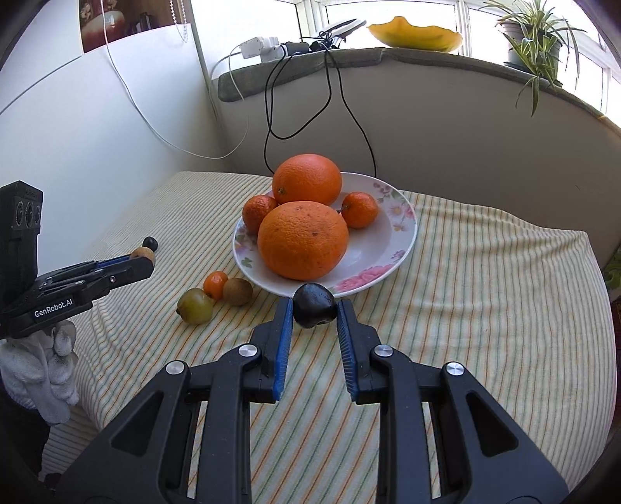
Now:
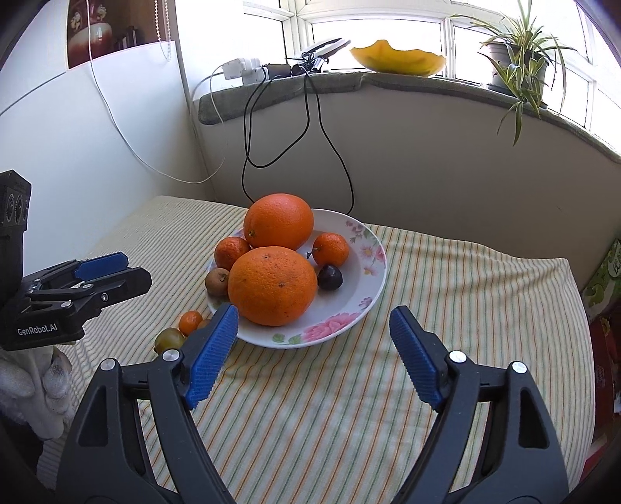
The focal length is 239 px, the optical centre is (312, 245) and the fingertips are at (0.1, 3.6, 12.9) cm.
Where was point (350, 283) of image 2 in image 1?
[381, 238]
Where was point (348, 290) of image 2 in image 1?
[380, 245]
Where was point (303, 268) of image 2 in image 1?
[336, 219]
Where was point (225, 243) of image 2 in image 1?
[254, 200]
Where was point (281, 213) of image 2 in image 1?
[311, 169]
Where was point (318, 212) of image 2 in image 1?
[345, 174]
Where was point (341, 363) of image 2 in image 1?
[374, 318]
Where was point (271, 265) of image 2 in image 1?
[304, 215]
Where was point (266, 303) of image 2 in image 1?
[299, 252]
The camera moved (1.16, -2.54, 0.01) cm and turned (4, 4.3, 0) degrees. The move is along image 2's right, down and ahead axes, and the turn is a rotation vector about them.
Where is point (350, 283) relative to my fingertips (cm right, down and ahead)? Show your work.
In image 1: (381, 238)
Lens distortion: small
Without the rotation = (381, 238) rotated by (-4, -4.3, 0) degrees = (362, 255)
Disparity in y = 255 - 283 = -28 px
Pixels from centre = 255 - 245 = 10 px
Depth = (focal length · move down - pixels from centre · move ahead) / disparity = (239 · (-2.54) - 10 · 0.01) / (-28) = (-607.06 - 0.1) / (-28) = -607.16 / (-28) = 21.7 cm
Right of the camera = (x - centre x) · depth / focal length = (350 - 312) · 21.7 / 239 = 3.5 cm
Down from the camera = (y - centre y) · depth / focal length = (283 - 245) · 21.7 / 239 = 3.5 cm
From the fingertips = (right, down, depth) - fingertips = (3.5, 3.5, 21.7) - (0.1, 3.6, 12.9) = (3.4, -0.1, 8.8) cm
Is that point where the fingertips would close? no
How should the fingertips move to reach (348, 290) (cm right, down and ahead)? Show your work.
In image 1: (380, 245)
Lens distortion: small
Without the rotation = (380, 245) rotated by (-4, -4.3, 0) degrees = (361, 262)
Disparity in y = 262 - 290 = -28 px
Pixels from centre = 262 - 245 = 17 px
Depth = (focal length · move down - pixels from centre · move ahead) / disparity = (239 · (-2.54) - 17 · 0.01) / (-28) = (-607.06 - 0.17) / (-28) = -607.23 / (-28) = 21.7 cm
Right of the camera = (x - centre x) · depth / focal length = (348 - 312) · 21.7 / 239 = 3.3 cm
Down from the camera = (y - centre y) · depth / focal length = (290 - 245) · 21.7 / 239 = 4.1 cm
From the fingertips = (right, down, depth) - fingertips = (3.3, 4.1, 21.7) - (0.1, 3.6, 12.9) = (3.2, 0.5, 8.8) cm
Is that point where the fingertips would close? no
